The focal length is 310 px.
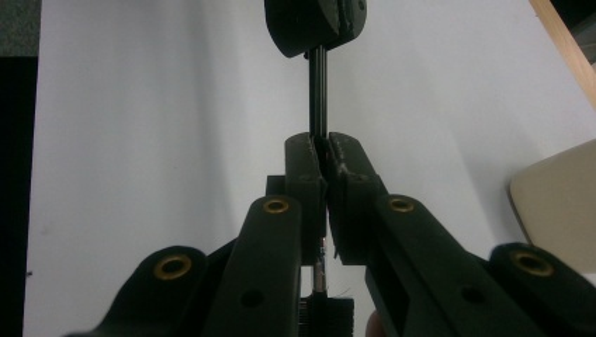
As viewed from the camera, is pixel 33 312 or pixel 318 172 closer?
pixel 318 172

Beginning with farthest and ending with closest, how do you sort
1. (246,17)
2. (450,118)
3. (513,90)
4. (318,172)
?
(513,90), (450,118), (246,17), (318,172)

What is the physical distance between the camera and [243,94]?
0.689 ft

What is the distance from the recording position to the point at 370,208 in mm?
81

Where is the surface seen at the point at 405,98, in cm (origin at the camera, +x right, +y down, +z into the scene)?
(9.0, -5.8, 25.3)

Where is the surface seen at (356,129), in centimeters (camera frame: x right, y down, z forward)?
(4.3, -2.8, 22.6)

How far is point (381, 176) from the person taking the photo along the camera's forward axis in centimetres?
21.7

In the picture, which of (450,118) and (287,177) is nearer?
(287,177)

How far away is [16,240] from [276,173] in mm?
136

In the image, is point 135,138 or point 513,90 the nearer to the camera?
point 135,138

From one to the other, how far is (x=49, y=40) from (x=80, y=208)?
0.366ft

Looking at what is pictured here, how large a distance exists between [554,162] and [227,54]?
243 mm

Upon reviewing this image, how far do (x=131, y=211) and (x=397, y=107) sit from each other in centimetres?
20.2

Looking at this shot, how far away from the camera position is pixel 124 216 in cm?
16.1

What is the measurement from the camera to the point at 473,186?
23.8 cm

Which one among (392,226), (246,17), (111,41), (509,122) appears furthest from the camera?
(509,122)

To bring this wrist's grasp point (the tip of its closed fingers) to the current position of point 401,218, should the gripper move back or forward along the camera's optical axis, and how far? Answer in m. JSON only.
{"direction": "back", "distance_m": 0.042}

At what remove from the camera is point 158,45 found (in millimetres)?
206

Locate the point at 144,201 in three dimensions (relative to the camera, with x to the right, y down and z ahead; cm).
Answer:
(-8.4, 1.8, 16.6)

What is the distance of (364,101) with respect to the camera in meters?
0.239

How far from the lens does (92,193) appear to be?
161mm

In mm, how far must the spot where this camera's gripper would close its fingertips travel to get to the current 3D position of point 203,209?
89

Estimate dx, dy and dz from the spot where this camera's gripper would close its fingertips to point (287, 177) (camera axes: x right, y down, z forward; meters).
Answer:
(-0.012, -0.004, -0.026)

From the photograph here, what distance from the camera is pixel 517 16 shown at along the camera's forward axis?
359 mm

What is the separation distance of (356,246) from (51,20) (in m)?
0.233

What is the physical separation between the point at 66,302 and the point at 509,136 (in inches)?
13.32

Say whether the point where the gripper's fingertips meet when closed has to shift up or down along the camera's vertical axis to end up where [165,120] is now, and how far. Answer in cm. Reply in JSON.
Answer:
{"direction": "up", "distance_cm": 3.6}
